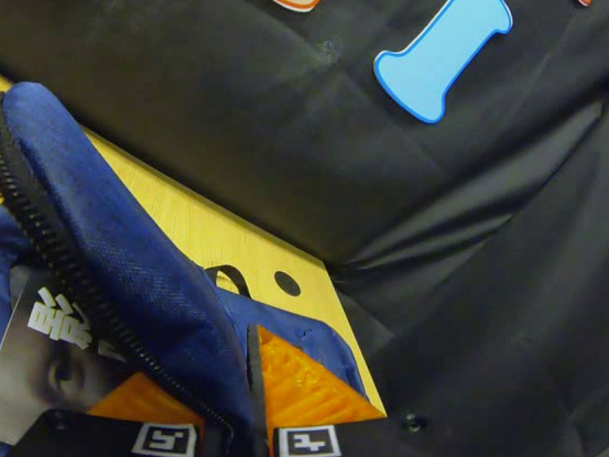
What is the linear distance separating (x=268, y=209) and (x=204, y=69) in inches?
10.87

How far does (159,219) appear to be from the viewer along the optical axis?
42.3cm

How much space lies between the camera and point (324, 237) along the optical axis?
64.8 cm

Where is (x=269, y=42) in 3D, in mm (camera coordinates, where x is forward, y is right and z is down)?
(382, -36, -262)

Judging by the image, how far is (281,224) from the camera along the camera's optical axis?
607mm

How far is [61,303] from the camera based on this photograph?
0.655ft

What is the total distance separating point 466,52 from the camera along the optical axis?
0.448m

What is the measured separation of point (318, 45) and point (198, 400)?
44.9cm

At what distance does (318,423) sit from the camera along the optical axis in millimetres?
85

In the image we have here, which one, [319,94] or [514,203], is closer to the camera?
[319,94]

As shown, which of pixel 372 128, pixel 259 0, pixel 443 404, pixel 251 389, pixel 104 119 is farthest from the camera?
pixel 443 404

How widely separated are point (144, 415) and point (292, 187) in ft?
1.626

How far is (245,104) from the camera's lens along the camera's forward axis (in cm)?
43.7

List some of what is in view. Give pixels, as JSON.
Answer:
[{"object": "blue schoolbag", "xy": [109, 247]}]

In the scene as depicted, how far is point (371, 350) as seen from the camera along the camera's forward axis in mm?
828

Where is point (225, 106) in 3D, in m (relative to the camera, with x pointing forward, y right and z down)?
(0.435, -0.103, -0.184)

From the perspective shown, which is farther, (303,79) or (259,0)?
(303,79)

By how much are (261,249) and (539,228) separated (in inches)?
26.06
